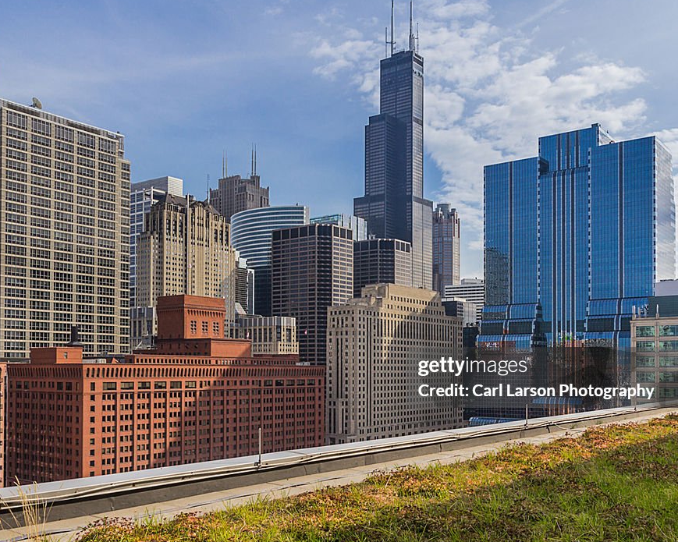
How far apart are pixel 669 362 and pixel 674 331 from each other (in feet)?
12.0

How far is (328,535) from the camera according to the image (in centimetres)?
730

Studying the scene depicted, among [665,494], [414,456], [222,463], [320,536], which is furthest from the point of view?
[414,456]

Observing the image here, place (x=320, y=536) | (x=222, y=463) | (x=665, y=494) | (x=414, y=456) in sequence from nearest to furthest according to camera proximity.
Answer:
(x=320, y=536) < (x=665, y=494) < (x=222, y=463) < (x=414, y=456)

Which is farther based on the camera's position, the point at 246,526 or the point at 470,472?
the point at 470,472

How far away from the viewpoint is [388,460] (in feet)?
43.1

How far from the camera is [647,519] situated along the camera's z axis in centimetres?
768

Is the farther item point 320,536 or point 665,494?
point 665,494

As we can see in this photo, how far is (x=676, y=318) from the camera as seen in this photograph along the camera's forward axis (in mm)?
70137

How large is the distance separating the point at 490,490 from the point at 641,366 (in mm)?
64021

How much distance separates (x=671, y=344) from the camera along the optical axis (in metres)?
69.9

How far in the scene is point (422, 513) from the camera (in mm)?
8123

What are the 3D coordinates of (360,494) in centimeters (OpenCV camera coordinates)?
(26, 275, 926)

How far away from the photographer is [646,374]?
2638 inches

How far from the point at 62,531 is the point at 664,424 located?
15338 millimetres

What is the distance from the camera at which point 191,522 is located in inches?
304

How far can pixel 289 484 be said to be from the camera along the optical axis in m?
10.6

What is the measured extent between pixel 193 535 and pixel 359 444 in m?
6.41

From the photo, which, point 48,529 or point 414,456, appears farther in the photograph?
point 414,456

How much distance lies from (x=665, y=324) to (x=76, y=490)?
7080 cm

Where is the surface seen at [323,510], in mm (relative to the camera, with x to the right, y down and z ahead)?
(-173, 2652, 8303)

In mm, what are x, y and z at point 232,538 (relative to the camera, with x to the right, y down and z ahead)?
(-1018, 2568, 7185)

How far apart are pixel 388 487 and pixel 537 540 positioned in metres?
3.25
